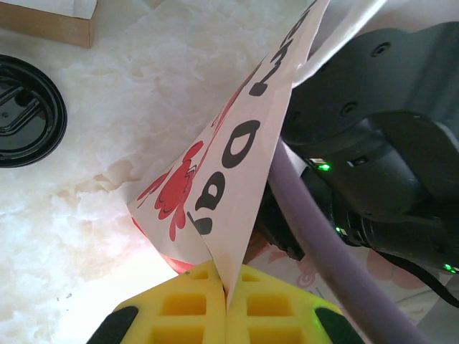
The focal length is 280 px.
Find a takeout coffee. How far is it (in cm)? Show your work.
Position in the image: (25, 112)
Endpoints: (33, 66), (33, 163)
Size in the image = 163 − 66 = 97 px
True size ≈ 8.1 cm
Distance from the camera = focal length × true size ÷ size in the image = 280 × 8.1 ÷ 97 = 23.4 cm
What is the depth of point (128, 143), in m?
0.297
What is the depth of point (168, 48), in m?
0.311
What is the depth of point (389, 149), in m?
0.095
